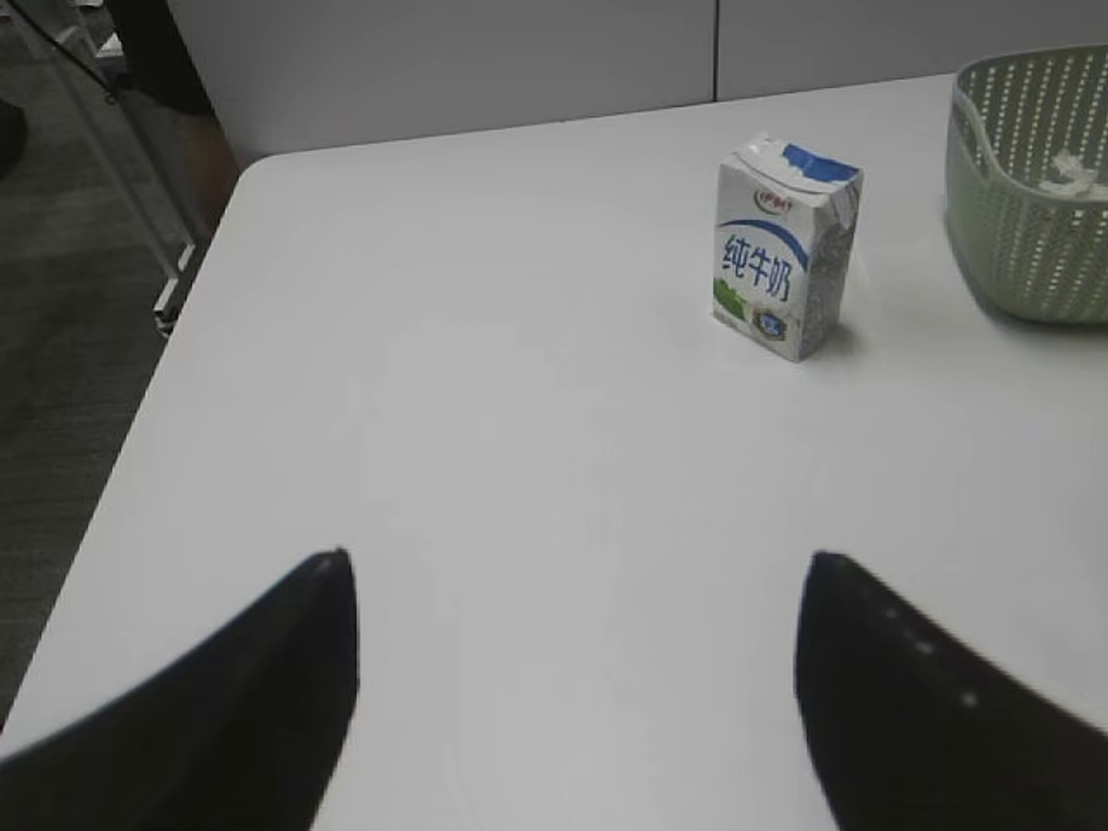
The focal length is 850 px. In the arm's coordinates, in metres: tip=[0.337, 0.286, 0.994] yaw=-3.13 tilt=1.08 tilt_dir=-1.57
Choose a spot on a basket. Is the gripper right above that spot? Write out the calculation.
Basket: pixel (1036, 194)
Spot straight below the gripper: below the image
Offset right in the image ≈ 0.234 m
Offset up in the image ≈ 0.301 m
Image right, in the arm's axes = (cos(yaw), sin(yaw)) = (cos(-3.13), sin(-3.13)) = (-1.000, -0.012)
Image up, in the arm's axes = (-sin(yaw), cos(yaw)) = (0.012, -1.000)
Move = offset right · image right + offset up · image up = 0.234 · (-1.000, -0.012) + 0.301 · (0.012, -1.000) = (-0.230, -0.304) m
New position = tip + move = (0.337, 0.286) + (-0.230, -0.304) = (0.107, -0.018) m
Length of the move = √((-0.230)² + (-0.304)²) = 0.381 m
Lined up (within 0.02 m)? 0.381 ≥ 0.02, so no
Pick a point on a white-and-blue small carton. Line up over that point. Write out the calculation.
White-and-blue small carton: pixel (785, 251)
Spot straight below the gripper: below the image
Offset right in the image ≈ 0.114 m
Offset up in the image ≈ 0.288 m
Image right, in the arm's axes = (cos(yaw), sin(yaw)) = (cos(-3.13), sin(-3.13)) = (-1.000, -0.012)
Image up, in the arm's axes = (-sin(yaw), cos(yaw)) = (0.012, -1.000)
Move = offset right · image right + offset up · image up = 0.114 · (-1.000, -0.012) + 0.288 · (0.012, -1.000) = (-0.111, -0.289) m
New position = tip + move = (0.337, 0.286) + (-0.111, -0.289) = (0.226, -0.003) m
Length of the move = √((-0.111)² + (-0.289)²) = 0.310 m
Lined up to begin with (within 0.02 m)? 0.310 ≥ 0.02, so no
